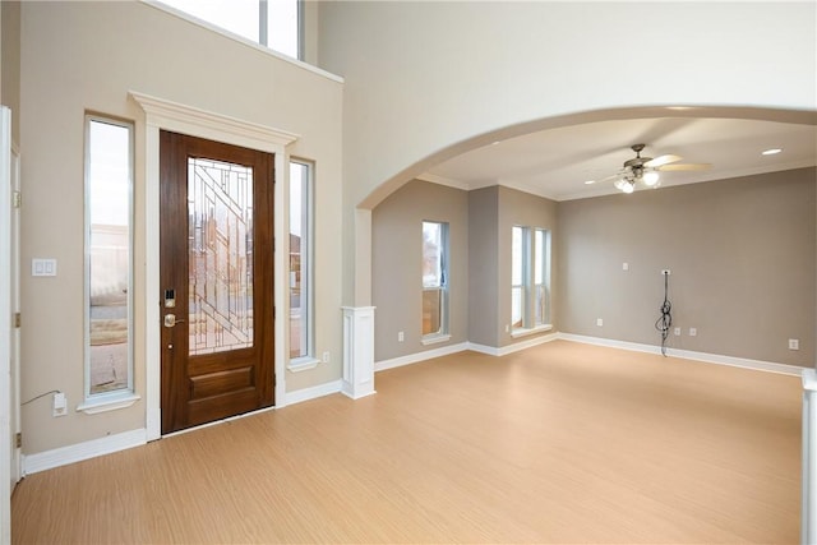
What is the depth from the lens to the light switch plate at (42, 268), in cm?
240.5
